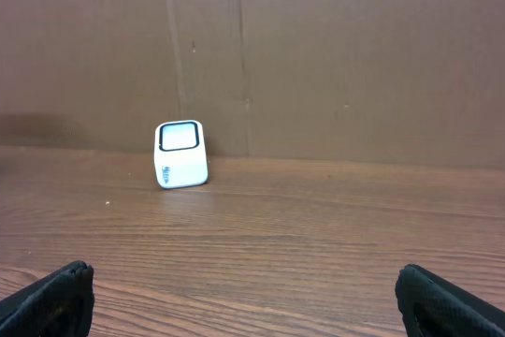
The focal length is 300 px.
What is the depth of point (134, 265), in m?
0.371
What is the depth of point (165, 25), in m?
0.585
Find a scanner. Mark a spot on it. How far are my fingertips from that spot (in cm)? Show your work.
Where the fingertips would meet: at (252, 278), depth ≈ 9.5 cm
Scanner: at (181, 154), depth ≈ 52.7 cm
Ahead = object depth - fingertip depth = 52.7 - 9.5 = 43.2 cm
Right of the fingertips ≈ -12.3 cm
Down from the fingertips ≈ -5.6 cm
Straight-line distance = √(ahead² + right² + down²) = √(43.2² + (-12.3)² + (-5.6)²) = 45.3 cm
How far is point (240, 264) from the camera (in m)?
0.364
